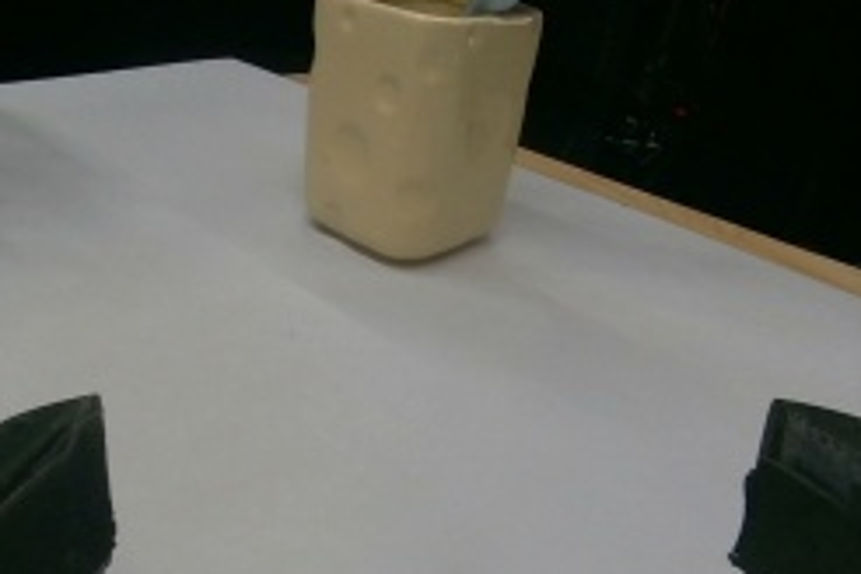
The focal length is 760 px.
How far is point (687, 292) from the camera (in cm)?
37.1
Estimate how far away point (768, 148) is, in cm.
158.5
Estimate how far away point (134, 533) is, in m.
0.214
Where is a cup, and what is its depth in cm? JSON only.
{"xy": [418, 78], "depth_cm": 31.5}
